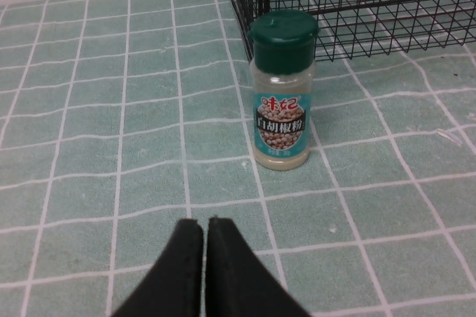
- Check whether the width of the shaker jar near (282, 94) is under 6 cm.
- yep
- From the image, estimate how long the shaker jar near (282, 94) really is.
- about 10.2 cm
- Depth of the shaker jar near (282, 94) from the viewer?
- about 26.7 cm
